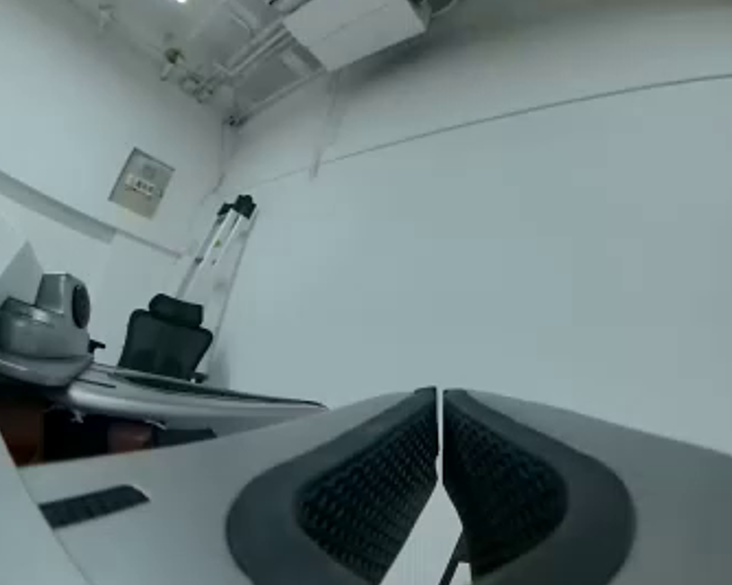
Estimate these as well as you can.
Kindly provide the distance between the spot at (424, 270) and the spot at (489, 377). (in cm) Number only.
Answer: 50.1
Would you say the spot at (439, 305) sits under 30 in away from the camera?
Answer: No.
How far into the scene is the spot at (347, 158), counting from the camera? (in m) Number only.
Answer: 1.922
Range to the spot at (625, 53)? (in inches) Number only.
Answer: 34.2
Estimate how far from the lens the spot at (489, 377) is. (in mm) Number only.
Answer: 1044
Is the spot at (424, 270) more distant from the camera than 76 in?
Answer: No.
